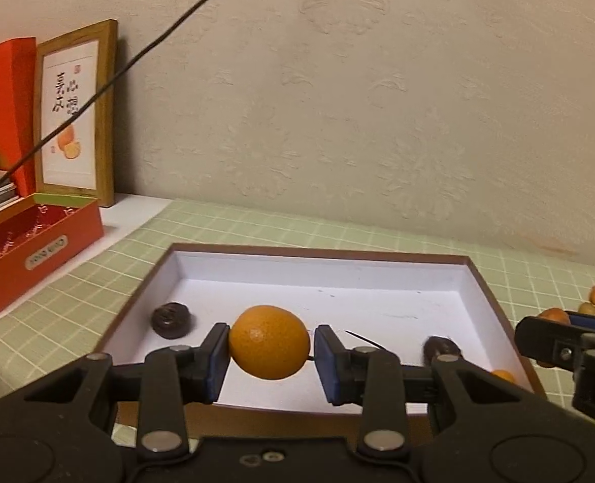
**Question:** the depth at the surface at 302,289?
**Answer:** About 15.7 inches.

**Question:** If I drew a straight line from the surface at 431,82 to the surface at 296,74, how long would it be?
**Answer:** About 7.6 inches.

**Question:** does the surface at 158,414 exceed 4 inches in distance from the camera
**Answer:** No.

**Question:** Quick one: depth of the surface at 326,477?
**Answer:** About 2.1 inches.

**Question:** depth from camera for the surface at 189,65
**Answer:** About 21.8 inches.

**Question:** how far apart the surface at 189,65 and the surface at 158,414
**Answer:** About 23.8 inches.

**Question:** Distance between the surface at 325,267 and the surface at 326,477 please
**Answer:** About 13.5 inches.

